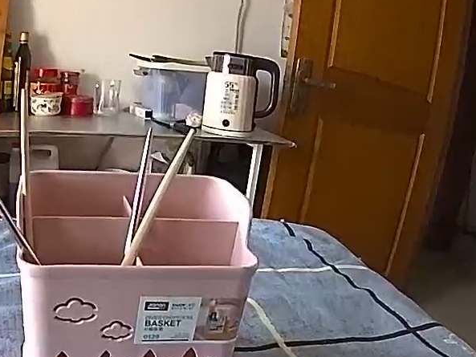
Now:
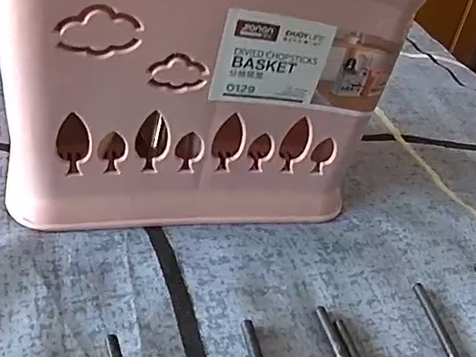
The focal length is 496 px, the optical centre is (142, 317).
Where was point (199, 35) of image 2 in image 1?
[126, 311]
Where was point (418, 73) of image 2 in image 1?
[315, 287]
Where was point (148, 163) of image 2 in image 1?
out of view
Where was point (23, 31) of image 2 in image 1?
[37, 311]
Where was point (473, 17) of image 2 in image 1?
[415, 198]
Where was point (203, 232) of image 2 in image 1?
out of view
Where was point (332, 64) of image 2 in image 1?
[202, 317]
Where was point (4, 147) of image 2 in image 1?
out of view
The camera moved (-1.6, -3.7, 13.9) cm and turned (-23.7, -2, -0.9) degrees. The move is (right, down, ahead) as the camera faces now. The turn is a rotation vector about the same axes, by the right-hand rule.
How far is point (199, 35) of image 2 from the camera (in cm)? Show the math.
In image 1: (126, 311)
Lens distortion: too large to triangulate
Depth ~ 13.3 cm
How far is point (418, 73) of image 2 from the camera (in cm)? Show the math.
In image 1: (315, 287)
Lens distortion: too large to triangulate
Depth ~ 32.6 cm
